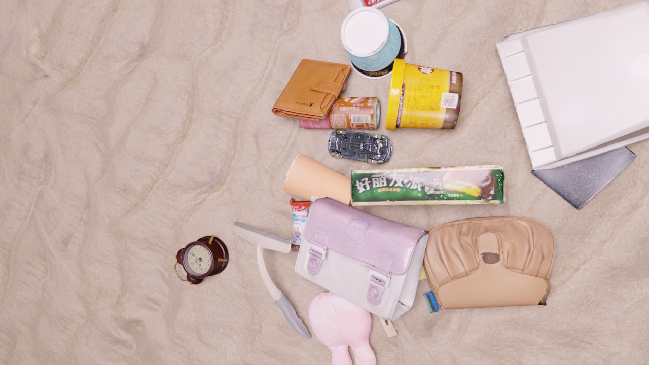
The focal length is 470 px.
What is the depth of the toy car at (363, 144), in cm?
84.8
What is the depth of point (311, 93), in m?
0.812
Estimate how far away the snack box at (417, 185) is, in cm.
77.9
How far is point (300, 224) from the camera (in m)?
0.878
